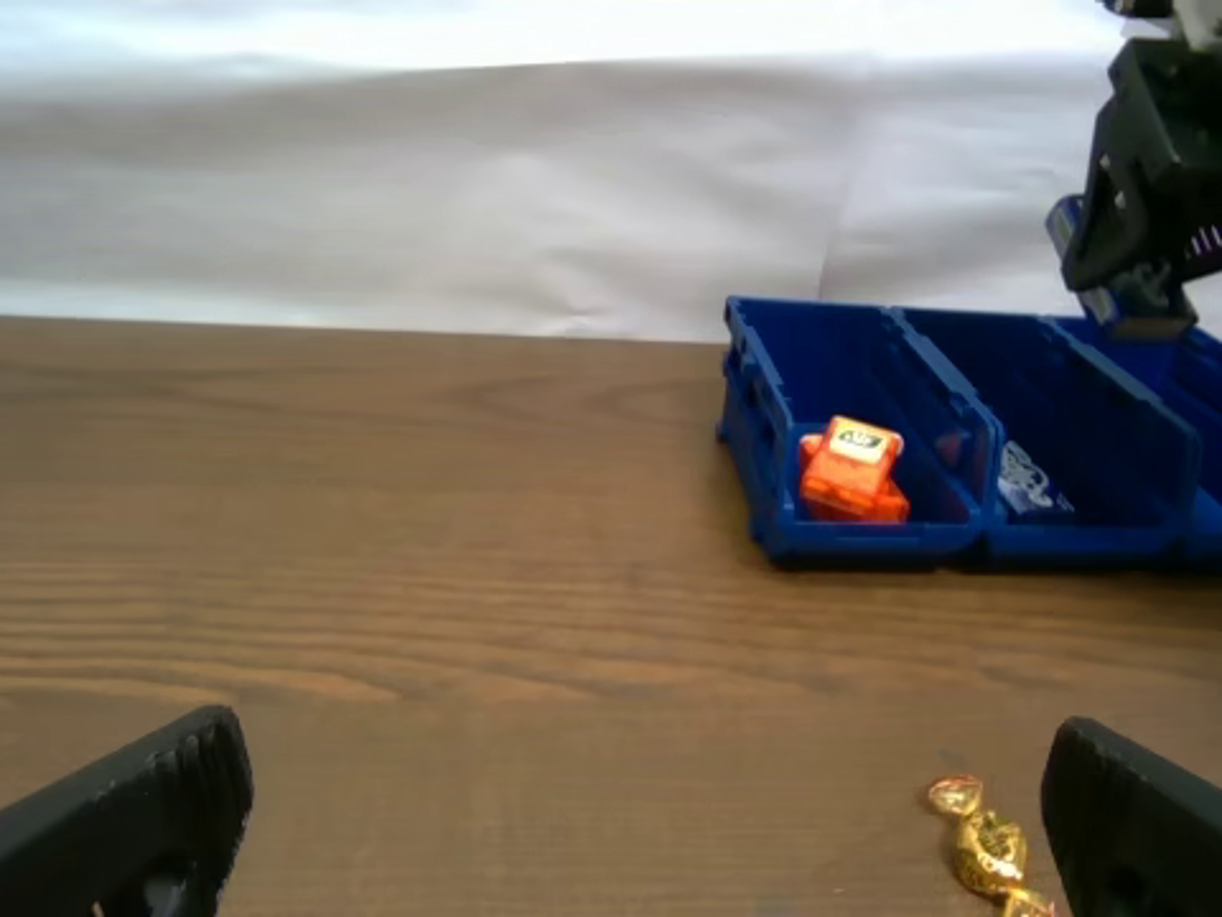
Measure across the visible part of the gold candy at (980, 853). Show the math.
Actual size ≈ 2.6 cm
Edges: (953, 865), (1023, 836)
Size in pixels = √((1023 - 953)² + (865 - 836)²) = 76 px
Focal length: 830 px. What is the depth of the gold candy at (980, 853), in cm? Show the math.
Depth = focal length · actual size / size in pixels = 830 · 2.6 / 76 = 28.4 cm
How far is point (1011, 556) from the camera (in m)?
0.400
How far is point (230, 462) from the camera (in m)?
0.446
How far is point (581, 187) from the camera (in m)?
0.567
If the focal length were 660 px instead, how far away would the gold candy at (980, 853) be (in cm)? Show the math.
Depth = focal length · actual size / size in pixels = 660 · 2.6 / 76 = 22.6 cm
